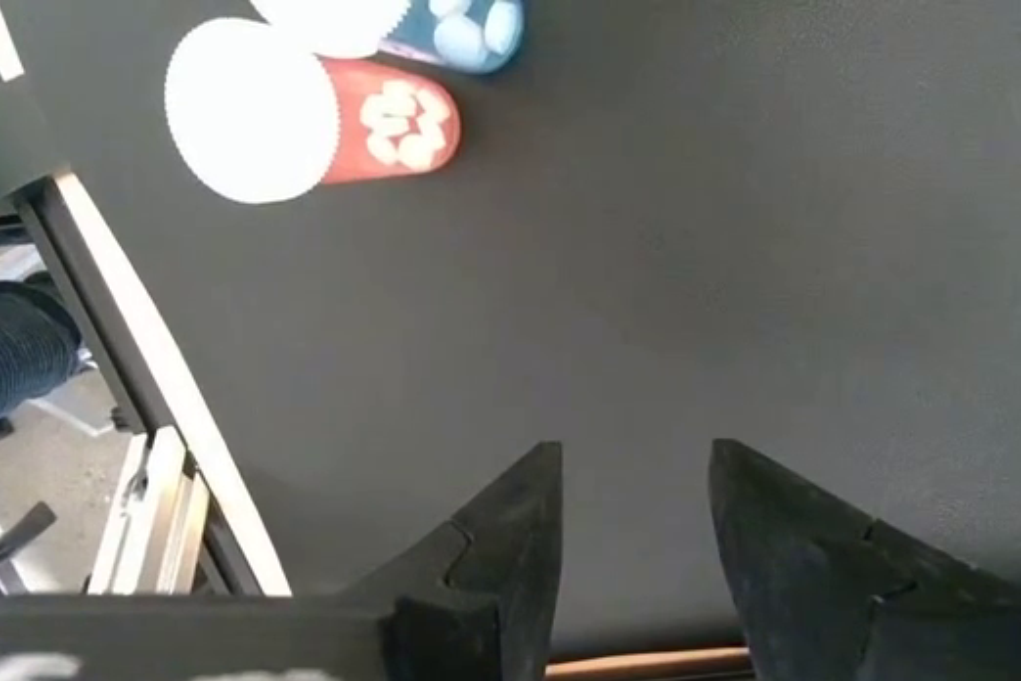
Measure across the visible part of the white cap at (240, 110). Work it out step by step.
Real span ≈ 2.7 cm
Endpoints: (167, 110), (337, 110)
Span in the image = 337 - 167 = 170 px
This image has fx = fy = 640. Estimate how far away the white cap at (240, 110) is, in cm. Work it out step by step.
Depth = focal length × real span / span in the image = 640 × 2.7 / 170 = 10.2 cm
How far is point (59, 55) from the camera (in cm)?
16.8
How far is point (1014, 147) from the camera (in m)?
0.128
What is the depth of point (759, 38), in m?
0.132
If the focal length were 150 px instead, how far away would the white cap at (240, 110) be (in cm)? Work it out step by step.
Depth = focal length × real span / span in the image = 150 × 2.7 / 170 = 2.4 cm
